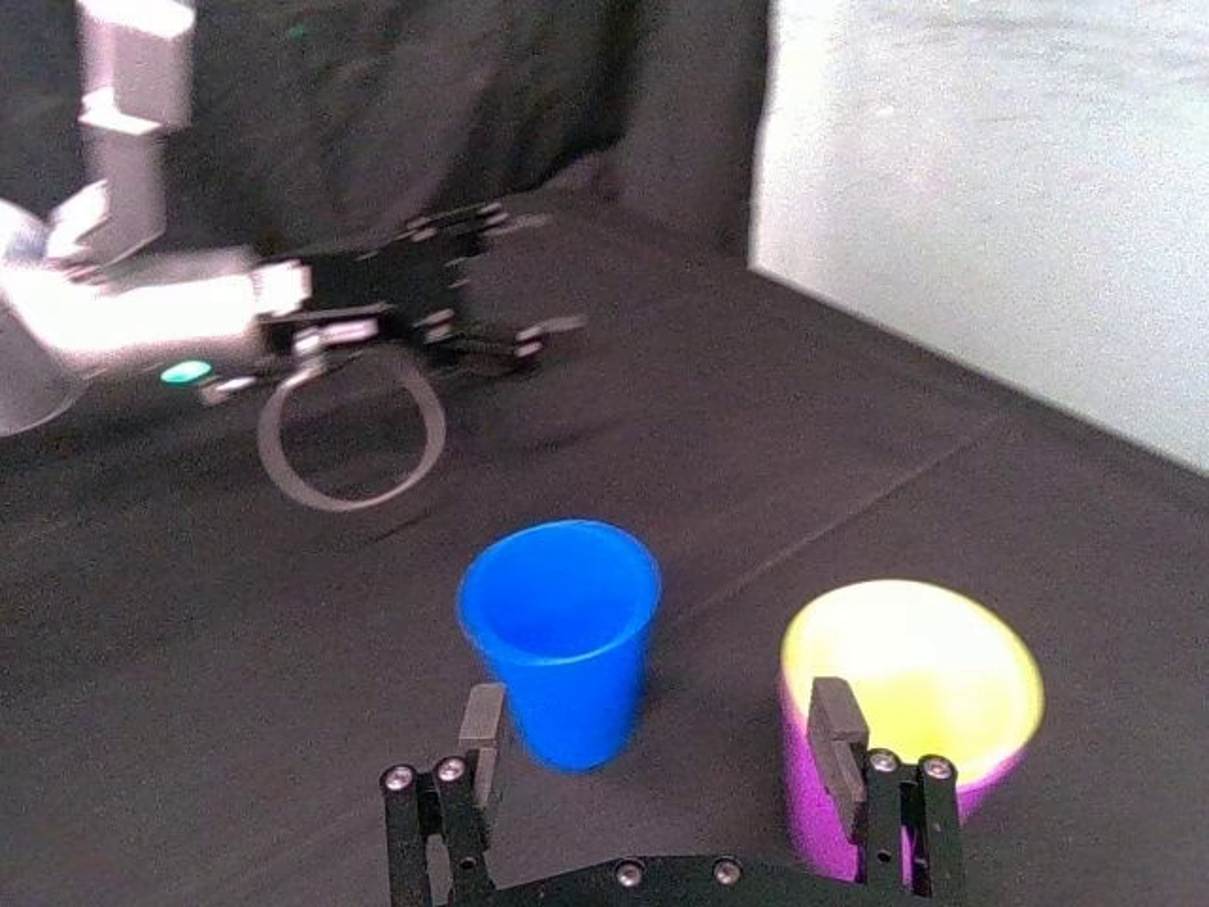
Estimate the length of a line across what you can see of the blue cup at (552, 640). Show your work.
Physical size ≈ 6.2 cm
Edges: (461, 623), (643, 657)
Size in pixels = sqrt((643 - 461)^2 + (657 - 623)^2) = 185 px
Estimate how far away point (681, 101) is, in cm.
82.0
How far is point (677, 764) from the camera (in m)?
0.29
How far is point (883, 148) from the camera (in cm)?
80.3
